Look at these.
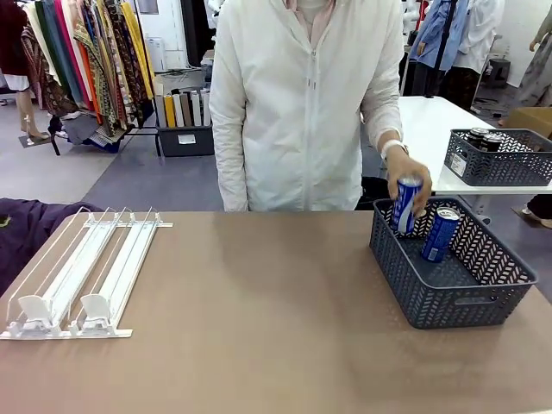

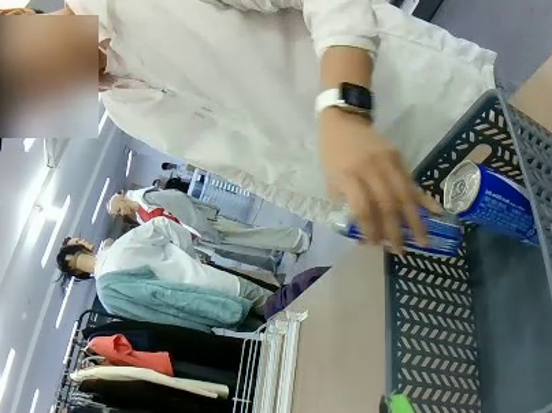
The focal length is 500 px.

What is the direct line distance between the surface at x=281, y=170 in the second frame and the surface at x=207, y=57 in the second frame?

Roughly 18.4 cm.

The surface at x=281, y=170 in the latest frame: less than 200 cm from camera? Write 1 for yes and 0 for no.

1

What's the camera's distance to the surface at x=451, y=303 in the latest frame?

Looks like 49.2 cm.

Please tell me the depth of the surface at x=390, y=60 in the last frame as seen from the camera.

I'd say 59.0 cm.

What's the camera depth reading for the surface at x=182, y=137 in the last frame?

It's roughly 66.3 cm from the lens.

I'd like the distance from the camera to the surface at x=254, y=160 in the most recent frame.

About 67.9 cm from the camera.

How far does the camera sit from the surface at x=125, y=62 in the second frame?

60.9 cm, roughly.

